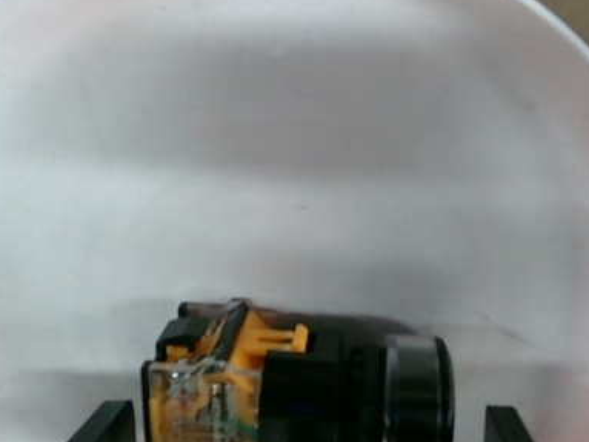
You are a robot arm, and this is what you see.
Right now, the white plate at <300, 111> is 9 centimeters from the gripper tips.
